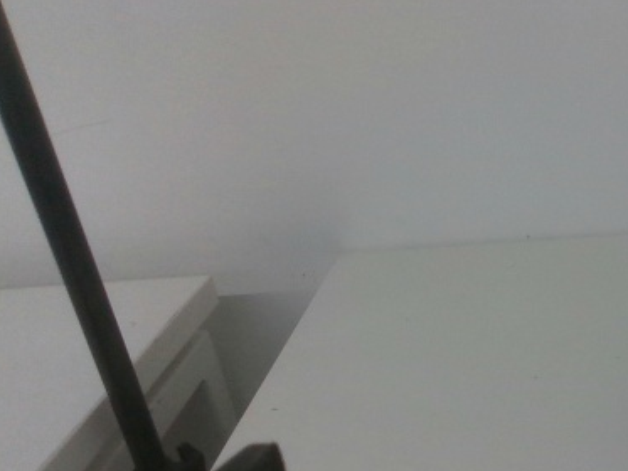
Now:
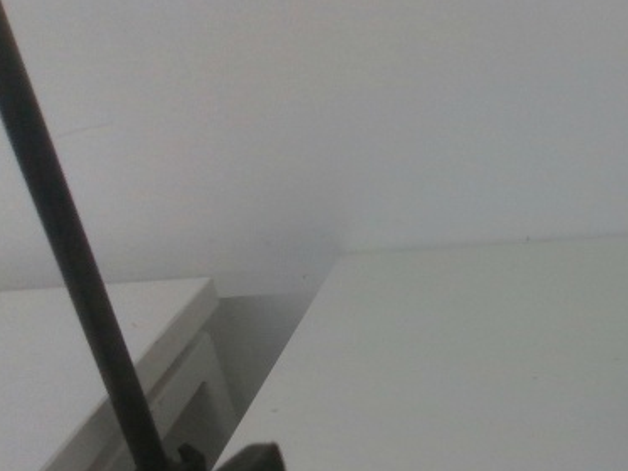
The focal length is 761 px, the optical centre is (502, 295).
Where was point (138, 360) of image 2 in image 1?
[137, 359]
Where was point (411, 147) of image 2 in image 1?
[411, 145]
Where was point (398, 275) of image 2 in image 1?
[398, 273]
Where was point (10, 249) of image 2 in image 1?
[9, 248]
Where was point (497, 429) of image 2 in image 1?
[498, 428]
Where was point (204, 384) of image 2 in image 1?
[204, 382]
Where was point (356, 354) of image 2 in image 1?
[356, 352]
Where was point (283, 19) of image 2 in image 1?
[283, 16]
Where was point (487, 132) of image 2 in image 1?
[487, 129]
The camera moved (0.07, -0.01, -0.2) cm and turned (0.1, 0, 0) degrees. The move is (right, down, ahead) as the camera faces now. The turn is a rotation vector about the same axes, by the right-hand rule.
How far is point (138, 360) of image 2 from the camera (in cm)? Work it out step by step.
In image 1: (137, 359)
Lens distortion: small
Without the rotation = (137, 359) rotated by (-0.1, 0, 0) degrees = (137, 360)
Parallax in x = 137 - 138 = -1 px, too small to triangulate
Depth by eye ~ 52.8 cm
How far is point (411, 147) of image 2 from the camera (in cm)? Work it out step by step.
In image 1: (411, 145)
Lens distortion: small
Without the rotation = (411, 145) rotated by (-0.1, 0, 0) degrees = (411, 146)
Parallax in y = 146 - 147 = -1 px, too small to triangulate
Depth by eye ~ 61.8 cm
